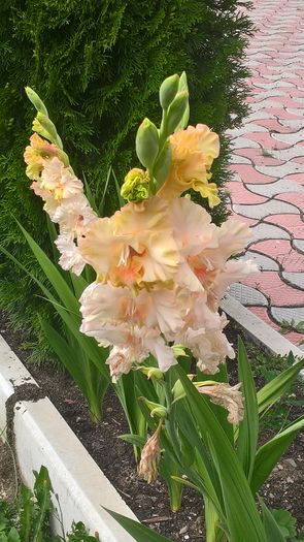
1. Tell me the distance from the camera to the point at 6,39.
1.99 m
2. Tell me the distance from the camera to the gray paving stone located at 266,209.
3.41 m
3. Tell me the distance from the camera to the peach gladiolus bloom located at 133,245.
1.16 m
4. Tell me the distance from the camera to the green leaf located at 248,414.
1.55 m
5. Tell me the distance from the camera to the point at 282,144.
4.11 m
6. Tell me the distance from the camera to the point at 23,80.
2.01 m
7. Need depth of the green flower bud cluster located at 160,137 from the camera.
1.17 m
